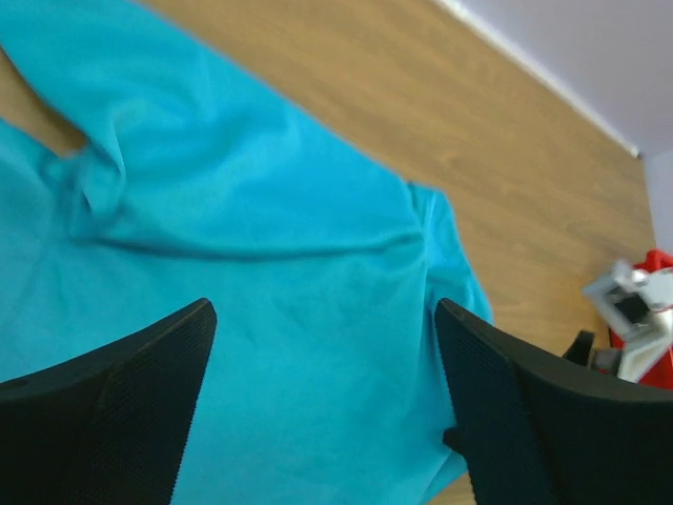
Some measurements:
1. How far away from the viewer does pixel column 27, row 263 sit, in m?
Depth: 0.230 metres.
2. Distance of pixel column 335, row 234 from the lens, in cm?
Roughly 35.1 centimetres from the viewpoint.
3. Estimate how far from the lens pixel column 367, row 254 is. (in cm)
Approximately 36.5 centimetres.
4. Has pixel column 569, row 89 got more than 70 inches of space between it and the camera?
No.
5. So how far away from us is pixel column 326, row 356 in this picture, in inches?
Its depth is about 12.7 inches.
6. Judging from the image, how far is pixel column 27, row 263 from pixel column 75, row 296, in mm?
Roughly 30 millimetres in a straight line.
